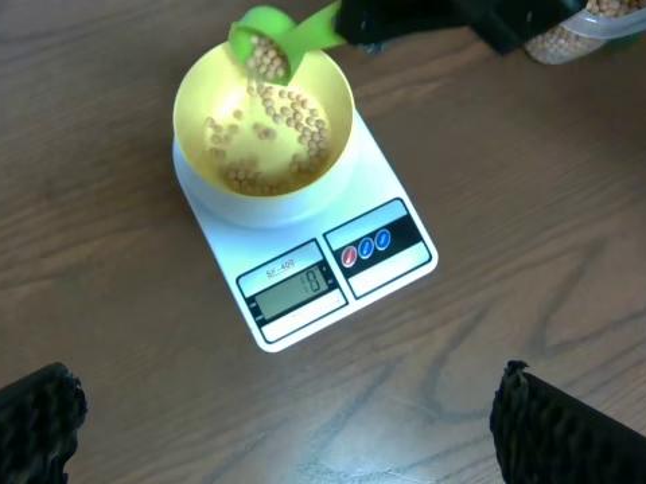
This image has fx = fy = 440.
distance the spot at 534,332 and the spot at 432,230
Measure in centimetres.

Roughly 10.9 cm in a straight line.

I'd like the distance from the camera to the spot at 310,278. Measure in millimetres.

Depth: 326 mm.

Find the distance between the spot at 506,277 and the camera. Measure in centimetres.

It's roughly 35.5 cm from the lens.

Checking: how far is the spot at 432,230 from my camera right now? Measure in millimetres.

Roughly 360 mm from the viewpoint.

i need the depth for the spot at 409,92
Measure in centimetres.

38.8 cm or so.

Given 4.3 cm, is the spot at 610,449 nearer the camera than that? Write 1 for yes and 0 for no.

0

